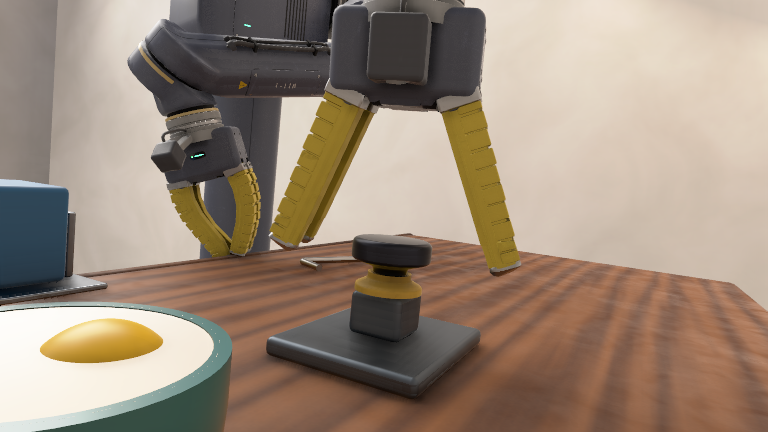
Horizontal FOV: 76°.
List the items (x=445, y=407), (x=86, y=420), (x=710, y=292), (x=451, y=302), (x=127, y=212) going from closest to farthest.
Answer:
(x=86, y=420)
(x=445, y=407)
(x=451, y=302)
(x=710, y=292)
(x=127, y=212)

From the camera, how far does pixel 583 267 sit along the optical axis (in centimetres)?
82.1

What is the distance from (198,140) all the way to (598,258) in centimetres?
146.8

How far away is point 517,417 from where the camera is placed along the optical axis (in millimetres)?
249

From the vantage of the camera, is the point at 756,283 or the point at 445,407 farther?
the point at 756,283

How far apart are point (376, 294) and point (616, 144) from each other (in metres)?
1.575

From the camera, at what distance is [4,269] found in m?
0.353

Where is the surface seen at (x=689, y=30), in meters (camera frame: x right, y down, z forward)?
(0.952, -0.578, 1.545)

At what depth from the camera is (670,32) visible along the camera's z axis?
156.8 centimetres

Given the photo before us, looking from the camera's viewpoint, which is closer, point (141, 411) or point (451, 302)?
point (141, 411)

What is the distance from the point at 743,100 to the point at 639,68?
307mm

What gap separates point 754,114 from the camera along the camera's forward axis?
4.838 feet

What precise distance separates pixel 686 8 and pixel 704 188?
0.564 metres

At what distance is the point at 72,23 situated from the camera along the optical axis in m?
2.973

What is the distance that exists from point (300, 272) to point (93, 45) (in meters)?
3.017

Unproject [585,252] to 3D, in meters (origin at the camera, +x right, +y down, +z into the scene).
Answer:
(0.689, 0.125, 1.695)

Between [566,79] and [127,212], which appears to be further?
[127,212]

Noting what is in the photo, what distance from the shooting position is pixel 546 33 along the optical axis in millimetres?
1739

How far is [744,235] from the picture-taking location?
1.492 m

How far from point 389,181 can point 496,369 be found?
173.4 centimetres

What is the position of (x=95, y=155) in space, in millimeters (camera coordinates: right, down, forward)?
(-1686, -353, 2898)

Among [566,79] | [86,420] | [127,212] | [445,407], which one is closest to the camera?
[86,420]

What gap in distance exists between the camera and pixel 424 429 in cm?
22.7
